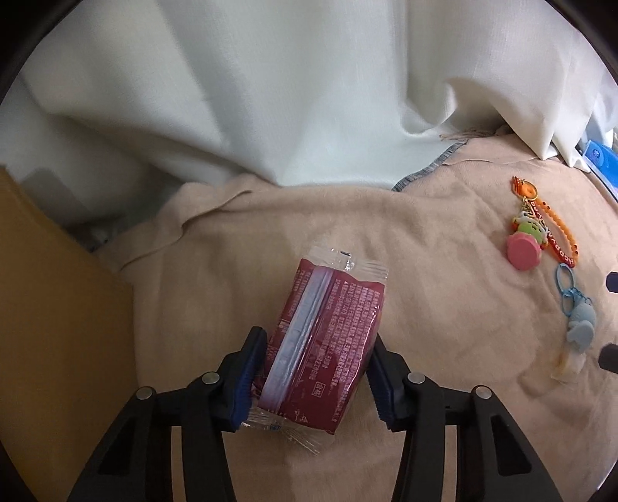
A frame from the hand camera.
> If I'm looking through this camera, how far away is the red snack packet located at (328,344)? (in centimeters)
9.6 cm.
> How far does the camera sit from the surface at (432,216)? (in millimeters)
167 mm.
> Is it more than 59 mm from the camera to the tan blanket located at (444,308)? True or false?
True.
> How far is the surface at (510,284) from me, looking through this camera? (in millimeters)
130 mm.
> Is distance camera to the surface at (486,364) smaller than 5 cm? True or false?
False.
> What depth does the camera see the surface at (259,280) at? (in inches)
6.4 in.
